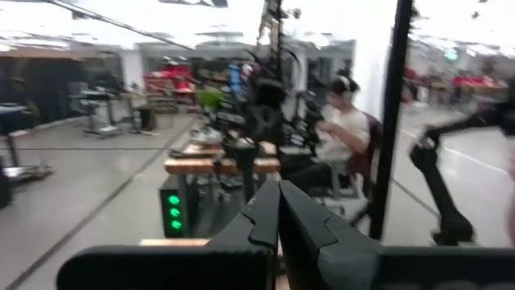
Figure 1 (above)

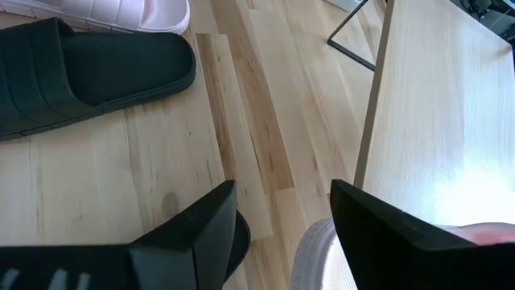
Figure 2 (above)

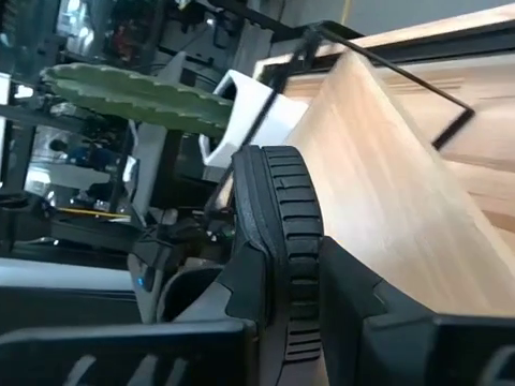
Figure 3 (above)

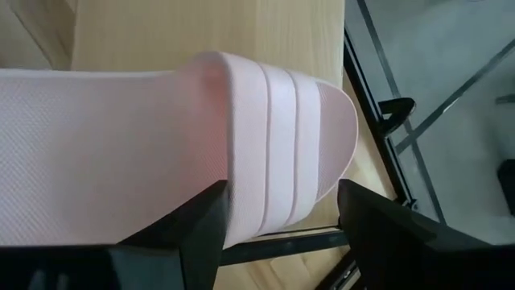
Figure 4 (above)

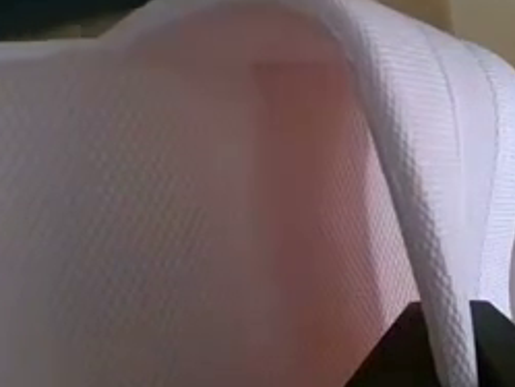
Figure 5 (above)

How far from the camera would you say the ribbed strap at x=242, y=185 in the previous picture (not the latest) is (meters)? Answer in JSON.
{"answer_m": 0.11}
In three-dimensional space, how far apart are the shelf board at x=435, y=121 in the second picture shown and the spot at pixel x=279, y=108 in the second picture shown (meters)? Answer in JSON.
{"answer_m": 0.19}
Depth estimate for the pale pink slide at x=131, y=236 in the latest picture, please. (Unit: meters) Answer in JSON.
{"answer_m": 0.13}
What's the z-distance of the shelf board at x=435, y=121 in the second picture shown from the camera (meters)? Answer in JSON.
{"answer_m": 0.25}
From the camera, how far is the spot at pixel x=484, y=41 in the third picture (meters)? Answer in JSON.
{"answer_m": 0.31}
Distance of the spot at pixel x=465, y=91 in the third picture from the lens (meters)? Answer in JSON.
{"answer_m": 0.32}
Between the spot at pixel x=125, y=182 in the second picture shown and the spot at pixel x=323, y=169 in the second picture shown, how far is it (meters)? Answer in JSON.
{"answer_m": 0.25}
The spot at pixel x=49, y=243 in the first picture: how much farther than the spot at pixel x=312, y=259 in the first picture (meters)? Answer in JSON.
{"answer_m": 2.30}
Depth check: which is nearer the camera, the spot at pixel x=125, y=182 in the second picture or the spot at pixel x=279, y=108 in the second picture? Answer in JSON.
{"answer": "spot at pixel x=125, y=182 in the second picture"}
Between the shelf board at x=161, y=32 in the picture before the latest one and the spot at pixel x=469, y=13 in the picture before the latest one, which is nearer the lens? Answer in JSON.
{"answer": "shelf board at x=161, y=32 in the picture before the latest one"}
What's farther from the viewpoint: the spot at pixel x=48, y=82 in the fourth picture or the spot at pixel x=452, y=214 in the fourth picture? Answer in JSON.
{"answer": "spot at pixel x=452, y=214 in the fourth picture"}
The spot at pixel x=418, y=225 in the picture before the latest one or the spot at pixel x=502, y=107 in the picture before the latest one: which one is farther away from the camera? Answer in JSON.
{"answer": "spot at pixel x=502, y=107 in the picture before the latest one"}
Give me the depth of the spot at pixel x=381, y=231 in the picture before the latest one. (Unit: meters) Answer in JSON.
{"answer_m": 0.07}
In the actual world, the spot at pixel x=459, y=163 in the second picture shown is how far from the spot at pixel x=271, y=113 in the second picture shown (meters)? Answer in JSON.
{"answer_m": 0.22}
